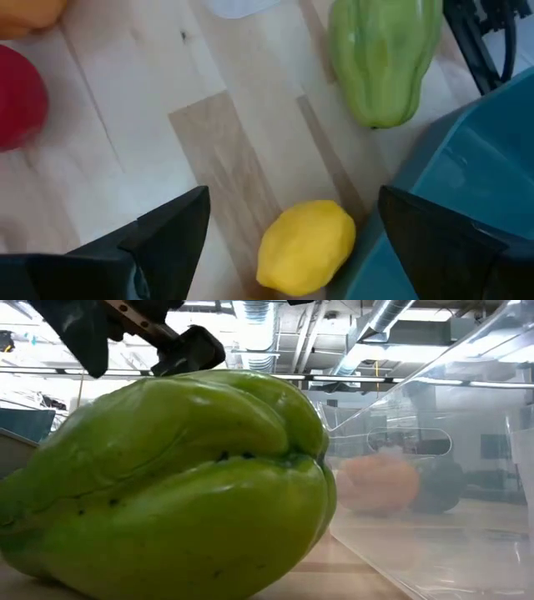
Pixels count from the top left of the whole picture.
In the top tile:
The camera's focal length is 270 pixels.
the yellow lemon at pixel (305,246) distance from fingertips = 57 mm
